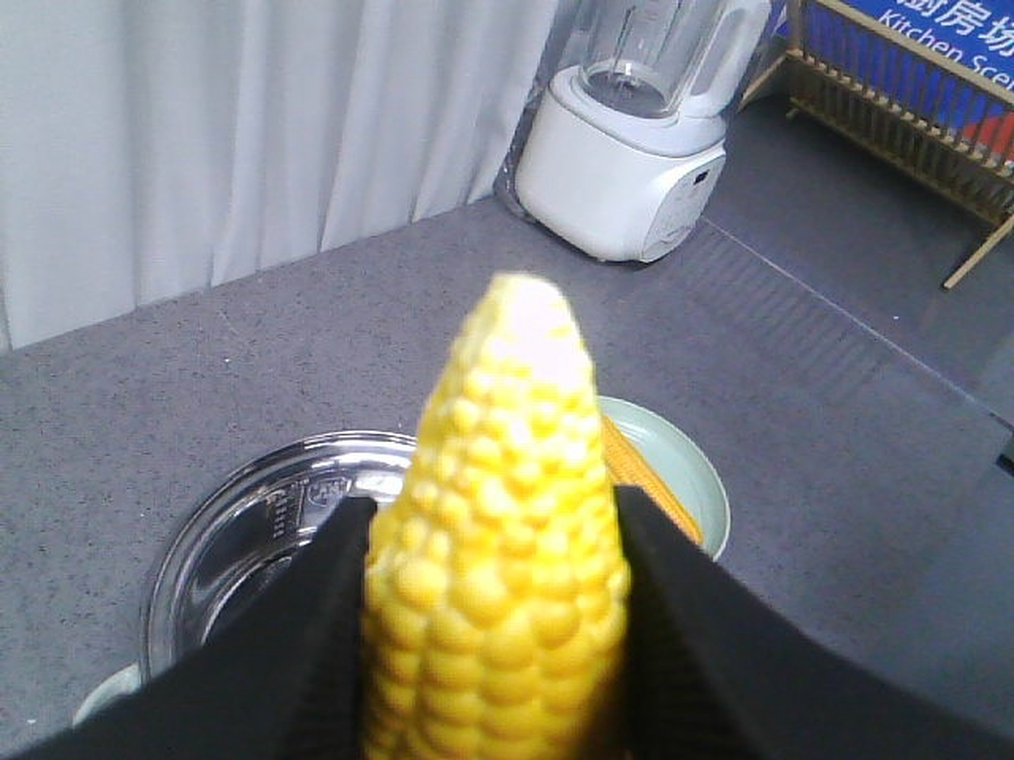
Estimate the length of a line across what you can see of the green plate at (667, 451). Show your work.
Actual size ≈ 14.7 cm
Endpoints: (633, 404), (728, 535)
Size in pixels = sqrt((728 - 633)^2 + (535 - 404)^2) = 162 px
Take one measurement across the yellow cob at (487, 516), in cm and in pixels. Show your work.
Actual size ≈ 3.2 cm
Endpoints: (377, 516), (615, 516)
Size in pixels = 615 - 377 = 238 px
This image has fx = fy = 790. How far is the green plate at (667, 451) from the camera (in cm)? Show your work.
Distance from the camera = focal length * actual size / size in pixels = 790 * 14.7 / 162 = 71.7 cm
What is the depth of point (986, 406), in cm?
95.3
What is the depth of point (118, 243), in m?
0.658
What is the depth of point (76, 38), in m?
0.530
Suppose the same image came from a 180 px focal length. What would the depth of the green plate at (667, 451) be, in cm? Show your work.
Distance from the camera = focal length * actual size / size in pixels = 180 * 14.7 / 162 = 16.3 cm
